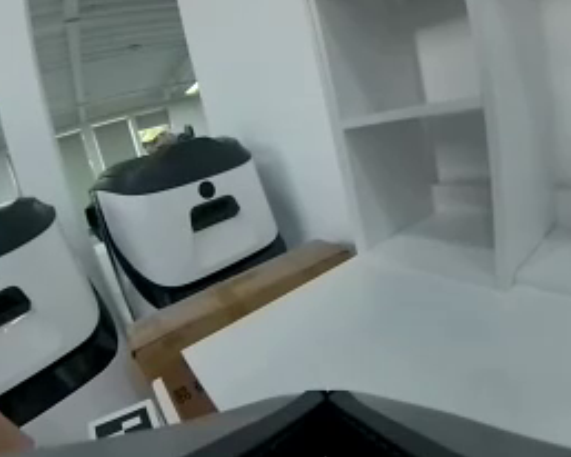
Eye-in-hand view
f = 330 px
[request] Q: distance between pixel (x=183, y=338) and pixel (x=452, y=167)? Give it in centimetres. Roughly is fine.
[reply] 70 centimeters
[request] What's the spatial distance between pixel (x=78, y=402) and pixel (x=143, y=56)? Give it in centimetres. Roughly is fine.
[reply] 403 centimeters
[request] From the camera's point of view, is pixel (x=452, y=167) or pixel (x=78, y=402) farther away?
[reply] pixel (x=78, y=402)
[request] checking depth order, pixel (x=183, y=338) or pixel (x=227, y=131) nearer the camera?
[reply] pixel (x=183, y=338)
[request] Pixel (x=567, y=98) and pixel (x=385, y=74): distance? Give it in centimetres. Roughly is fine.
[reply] 33 centimeters
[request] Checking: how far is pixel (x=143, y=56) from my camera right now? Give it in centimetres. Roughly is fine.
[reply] 370 centimeters
